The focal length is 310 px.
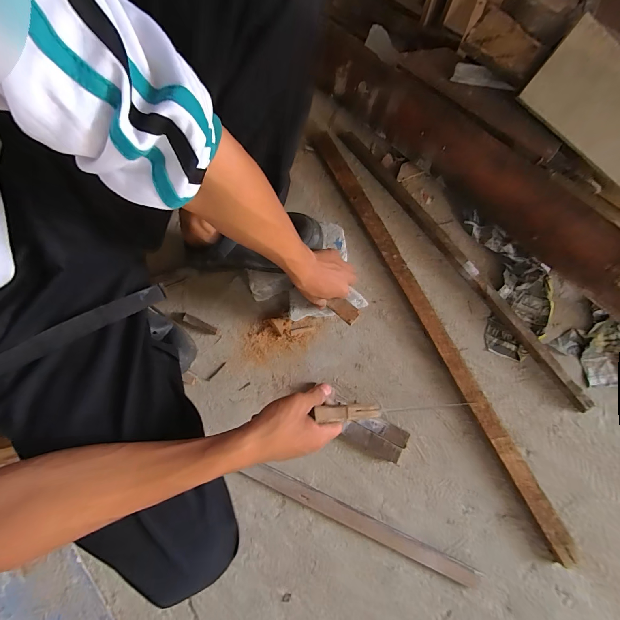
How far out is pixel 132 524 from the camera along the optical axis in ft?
1.040

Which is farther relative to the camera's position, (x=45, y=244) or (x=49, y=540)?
(x=45, y=244)

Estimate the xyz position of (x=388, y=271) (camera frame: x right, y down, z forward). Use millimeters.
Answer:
(170, -85, 685)

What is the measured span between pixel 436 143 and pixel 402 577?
0.869m

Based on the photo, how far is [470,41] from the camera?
58.0 cm

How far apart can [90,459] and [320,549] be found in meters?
0.470

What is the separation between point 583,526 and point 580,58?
0.850m

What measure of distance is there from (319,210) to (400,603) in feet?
2.588

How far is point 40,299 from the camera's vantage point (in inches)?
12.92

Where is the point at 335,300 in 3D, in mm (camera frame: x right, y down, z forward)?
(47, -17, 578)

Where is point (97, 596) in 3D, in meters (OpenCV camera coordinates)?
(-0.383, 0.515, 0.563)

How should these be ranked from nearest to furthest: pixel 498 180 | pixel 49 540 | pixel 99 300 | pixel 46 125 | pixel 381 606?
1. pixel 46 125
2. pixel 49 540
3. pixel 99 300
4. pixel 381 606
5. pixel 498 180

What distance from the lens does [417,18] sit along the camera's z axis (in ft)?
2.506

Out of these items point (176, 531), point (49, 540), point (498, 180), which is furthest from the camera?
point (498, 180)

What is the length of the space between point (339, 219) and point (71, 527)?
664 millimetres

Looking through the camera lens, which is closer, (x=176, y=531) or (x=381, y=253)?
(x=176, y=531)

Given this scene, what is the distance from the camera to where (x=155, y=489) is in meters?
0.284

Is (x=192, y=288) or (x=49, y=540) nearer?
(x=49, y=540)

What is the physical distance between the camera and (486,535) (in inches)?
22.77

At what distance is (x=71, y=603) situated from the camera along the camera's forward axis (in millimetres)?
562

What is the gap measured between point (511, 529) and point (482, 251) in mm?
547

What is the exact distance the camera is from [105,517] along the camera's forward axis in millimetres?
272

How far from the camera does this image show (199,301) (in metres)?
0.685
